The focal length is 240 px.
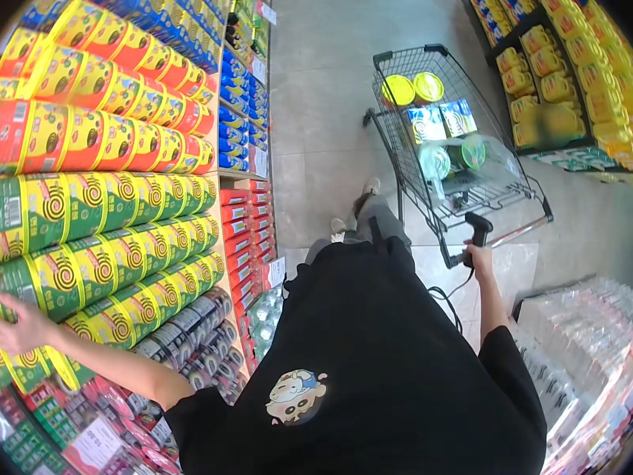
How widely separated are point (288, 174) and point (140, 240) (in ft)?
4.06

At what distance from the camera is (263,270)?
1270 mm

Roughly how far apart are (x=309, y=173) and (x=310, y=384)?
1471mm

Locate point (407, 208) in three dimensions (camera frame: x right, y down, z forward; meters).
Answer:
(0.563, -0.181, 1.432)

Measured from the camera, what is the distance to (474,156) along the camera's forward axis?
81.2 cm

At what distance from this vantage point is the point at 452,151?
90.3 centimetres

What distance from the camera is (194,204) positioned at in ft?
2.36

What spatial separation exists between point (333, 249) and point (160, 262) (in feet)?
1.54

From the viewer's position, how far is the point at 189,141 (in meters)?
0.66

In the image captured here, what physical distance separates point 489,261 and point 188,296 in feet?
2.84

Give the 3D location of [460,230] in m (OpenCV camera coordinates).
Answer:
(0.434, -0.024, 0.646)

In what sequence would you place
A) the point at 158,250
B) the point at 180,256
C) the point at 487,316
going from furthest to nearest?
the point at 180,256, the point at 158,250, the point at 487,316

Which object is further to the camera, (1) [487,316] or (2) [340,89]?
(2) [340,89]

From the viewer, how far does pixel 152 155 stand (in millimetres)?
504

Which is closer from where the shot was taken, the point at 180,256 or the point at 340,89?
the point at 180,256

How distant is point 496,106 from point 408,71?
1.05m

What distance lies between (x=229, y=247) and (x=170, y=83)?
65.0cm

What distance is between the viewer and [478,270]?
535mm

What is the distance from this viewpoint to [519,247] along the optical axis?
1.42 metres

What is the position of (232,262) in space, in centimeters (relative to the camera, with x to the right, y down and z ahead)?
(-33.5, 10.0, 93.1)

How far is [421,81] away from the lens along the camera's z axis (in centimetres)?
84.5

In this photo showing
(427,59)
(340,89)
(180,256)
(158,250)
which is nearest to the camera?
(158,250)
